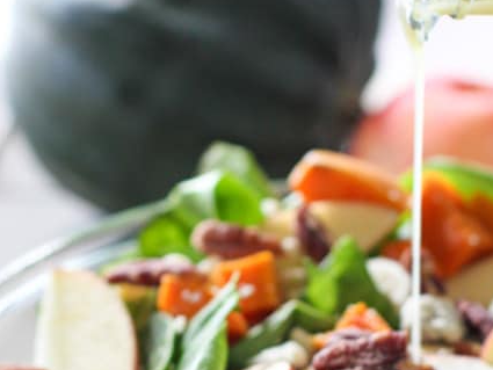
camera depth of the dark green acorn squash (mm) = 835
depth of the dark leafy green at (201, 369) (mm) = 593
